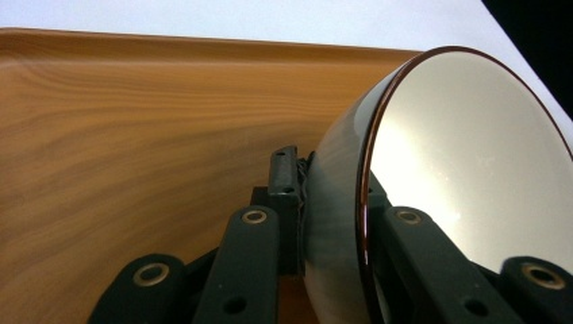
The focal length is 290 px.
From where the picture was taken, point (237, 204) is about 14.1 centimetres away.
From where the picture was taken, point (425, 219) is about 7.1 centimetres away.
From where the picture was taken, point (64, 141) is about 12.0 centimetres away.
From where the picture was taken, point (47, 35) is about 12.7 centimetres away.
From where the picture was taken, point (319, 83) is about 20.5 centimetres away.
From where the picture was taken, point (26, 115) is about 11.8 centimetres away.
